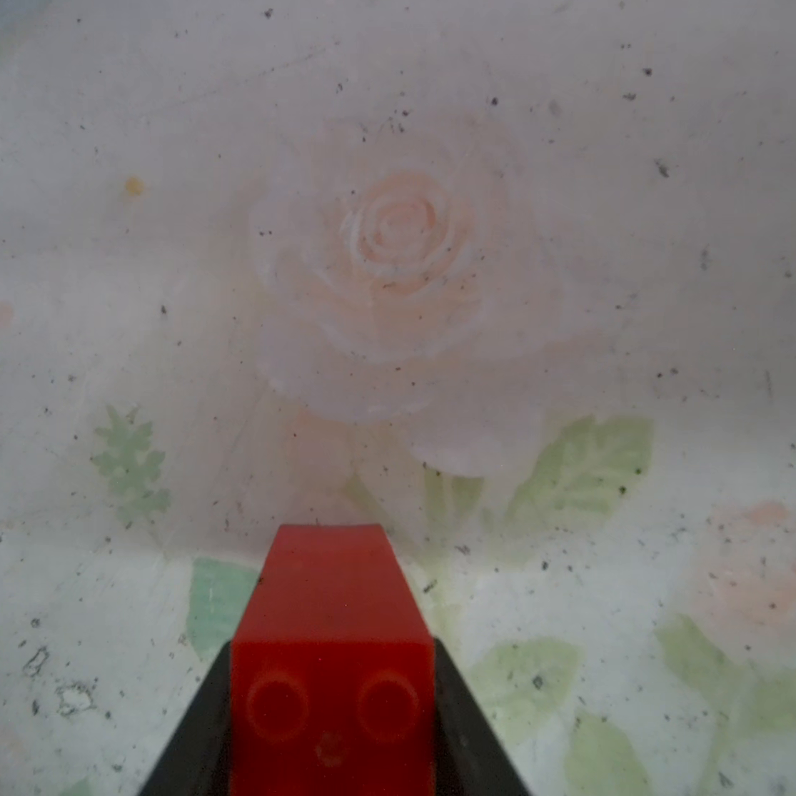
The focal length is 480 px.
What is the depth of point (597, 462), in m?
0.153
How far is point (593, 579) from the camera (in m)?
0.151
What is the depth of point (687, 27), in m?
0.161
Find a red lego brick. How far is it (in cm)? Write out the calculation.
Location: (333, 655)
Edges: (231, 660), (433, 660)
Apparent size = 433 − 231 = 202 px
Real size ≈ 3.2 cm
Distance from the camera = focal length × real size / apparent size = 480 × 3.2 / 202 = 7.6 cm
